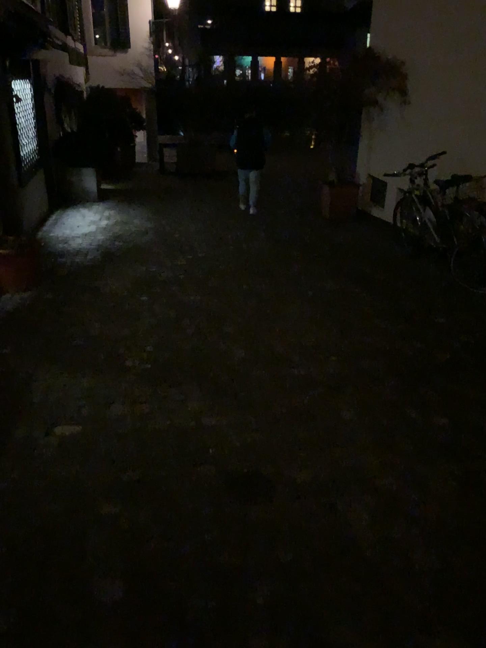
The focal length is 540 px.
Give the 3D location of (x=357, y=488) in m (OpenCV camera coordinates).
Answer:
(0.45, 0.67, 2.09)

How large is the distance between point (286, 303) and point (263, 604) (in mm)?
2868

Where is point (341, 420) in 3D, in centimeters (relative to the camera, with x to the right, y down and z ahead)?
(48, 50, 259)

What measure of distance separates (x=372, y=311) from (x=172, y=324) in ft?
5.15

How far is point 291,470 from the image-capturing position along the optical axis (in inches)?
86.2

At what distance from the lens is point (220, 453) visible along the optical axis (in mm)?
2295

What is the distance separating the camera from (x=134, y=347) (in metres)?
3.35

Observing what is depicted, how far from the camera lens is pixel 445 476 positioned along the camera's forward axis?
218 centimetres

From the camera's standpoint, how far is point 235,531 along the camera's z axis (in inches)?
72.9

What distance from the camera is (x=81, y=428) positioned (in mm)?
2447

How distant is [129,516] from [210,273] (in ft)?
10.8

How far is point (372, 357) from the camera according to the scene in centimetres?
335

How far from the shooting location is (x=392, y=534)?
187 cm

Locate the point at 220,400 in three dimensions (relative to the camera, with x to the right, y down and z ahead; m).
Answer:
(-0.11, 0.42, 2.75)

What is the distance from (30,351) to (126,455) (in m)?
1.33

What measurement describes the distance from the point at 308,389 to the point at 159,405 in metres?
0.80

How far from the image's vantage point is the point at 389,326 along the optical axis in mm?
3891
